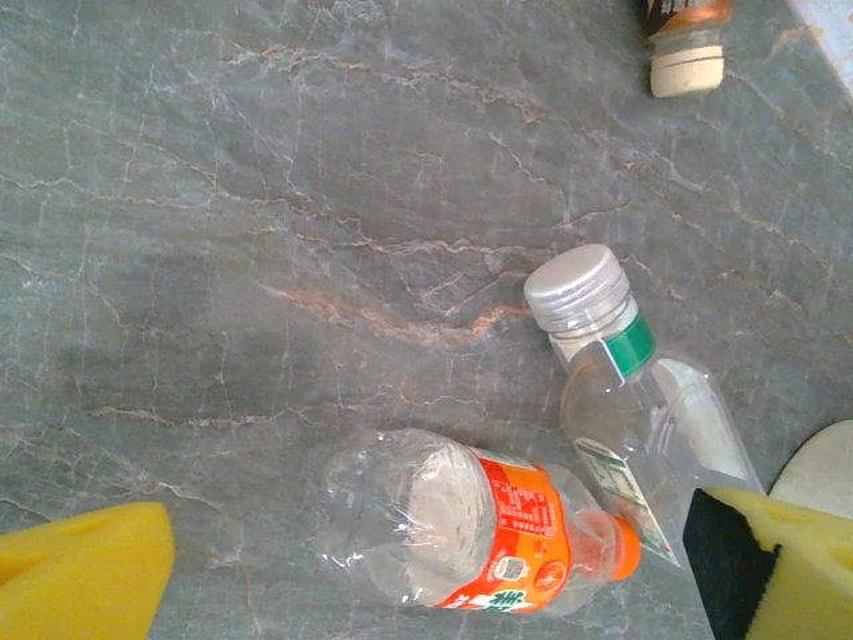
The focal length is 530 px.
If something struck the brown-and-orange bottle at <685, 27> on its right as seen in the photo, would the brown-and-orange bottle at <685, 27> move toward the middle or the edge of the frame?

The middle

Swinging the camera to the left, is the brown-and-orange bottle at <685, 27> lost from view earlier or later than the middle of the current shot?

Earlier

